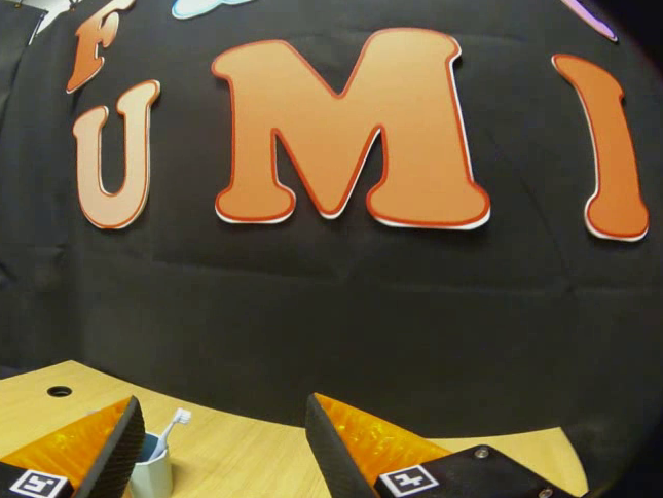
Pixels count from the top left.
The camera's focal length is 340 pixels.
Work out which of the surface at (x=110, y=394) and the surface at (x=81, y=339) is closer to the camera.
the surface at (x=110, y=394)
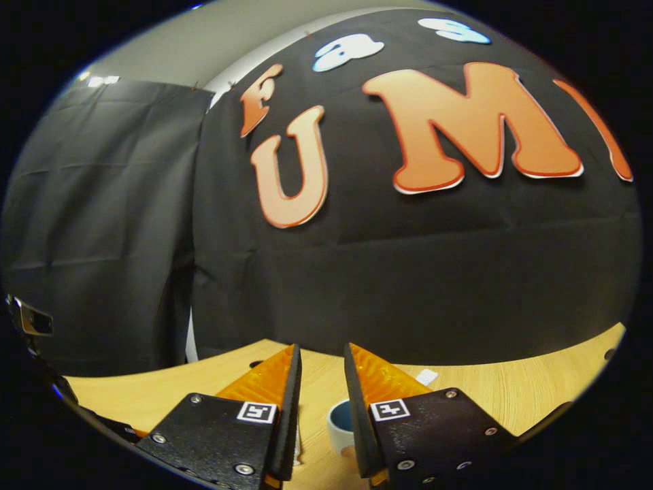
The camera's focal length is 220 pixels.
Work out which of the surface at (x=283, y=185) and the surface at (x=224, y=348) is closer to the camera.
the surface at (x=283, y=185)
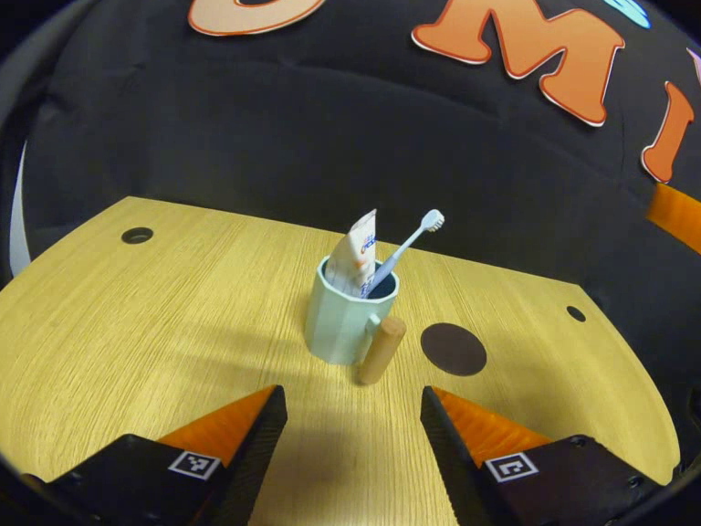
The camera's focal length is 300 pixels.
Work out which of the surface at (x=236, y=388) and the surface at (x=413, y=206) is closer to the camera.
the surface at (x=236, y=388)
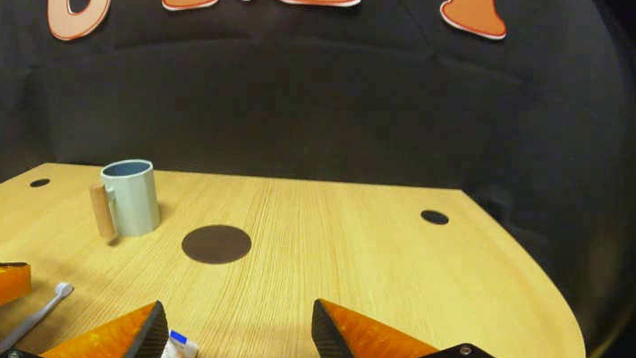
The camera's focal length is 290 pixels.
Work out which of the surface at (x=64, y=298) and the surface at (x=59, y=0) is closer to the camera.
the surface at (x=64, y=298)
